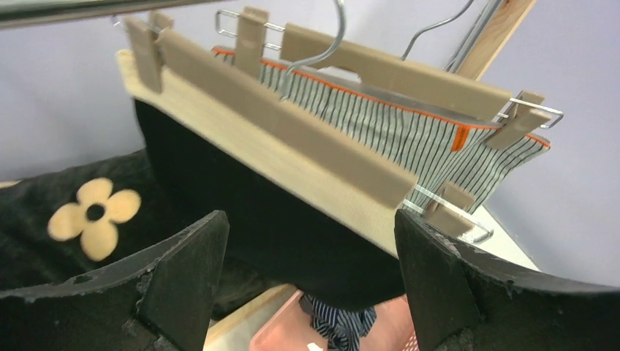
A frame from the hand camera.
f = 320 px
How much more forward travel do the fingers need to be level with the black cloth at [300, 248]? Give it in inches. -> About 2.0 in
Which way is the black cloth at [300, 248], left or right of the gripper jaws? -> Left
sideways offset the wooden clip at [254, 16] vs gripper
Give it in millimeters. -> Left by 41 mm
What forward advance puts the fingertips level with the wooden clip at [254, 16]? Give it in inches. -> About 6.2 in
